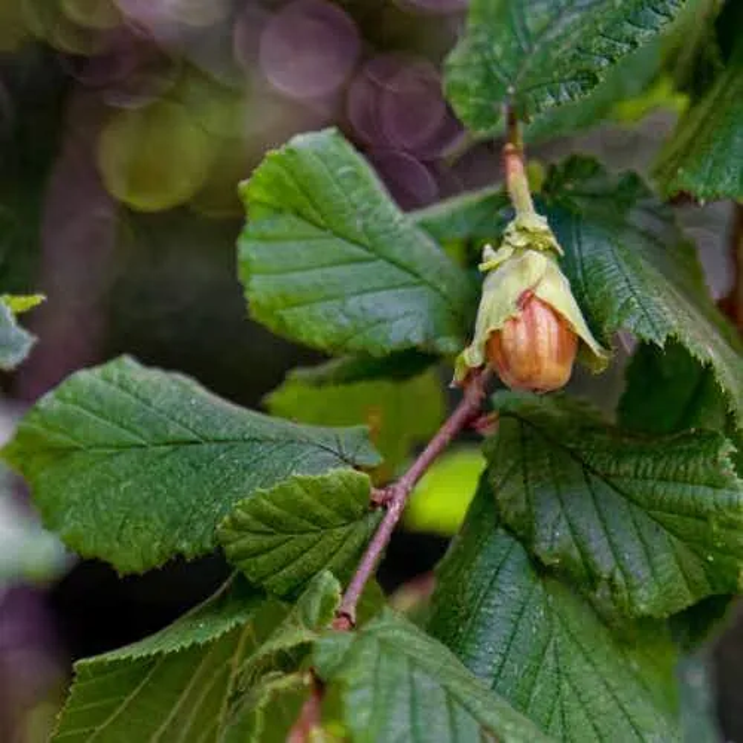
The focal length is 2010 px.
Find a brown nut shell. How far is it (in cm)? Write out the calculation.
Location: (534, 348)
Edge pixels: (525, 388), (543, 302)
Size in pixels = sqrt((543 - 525)^2 + (388 - 302)^2) = 88 px
True size: about 1.5 cm
Depth = focal length * true size / size in pixels = 2010 * 1.5 / 88 = 34.3 cm
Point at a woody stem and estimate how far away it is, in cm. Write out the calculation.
Location: (404, 491)
Edge pixels: (333, 624), (482, 372)
Size in pixels = sqrt((482 - 333)^2 + (624 - 372)^2) = 293 px
True size: about 5.0 cm
Depth = focal length * true size / size in pixels = 2010 * 5.0 / 293 = 34.3 cm
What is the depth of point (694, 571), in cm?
34.3
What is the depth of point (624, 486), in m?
0.355
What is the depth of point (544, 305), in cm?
33.9
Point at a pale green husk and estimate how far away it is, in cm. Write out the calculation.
Location: (519, 278)
Edge pixels: (480, 366), (528, 214)
Size in pixels = sqrt((528 - 480)^2 + (366 - 214)^2) = 159 px
True size: about 2.7 cm
Depth = focal length * true size / size in pixels = 2010 * 2.7 / 159 = 34.1 cm
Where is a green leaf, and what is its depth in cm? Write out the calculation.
Location: (344, 257)
Edge pixels: (251, 177), (453, 352)
Size in pixels = sqrt((453 - 251)^2 + (352 - 177)^2) = 267 px
True size: about 5.1 cm
Depth = focal length * true size / size in pixels = 2010 * 5.1 / 267 = 38.4 cm
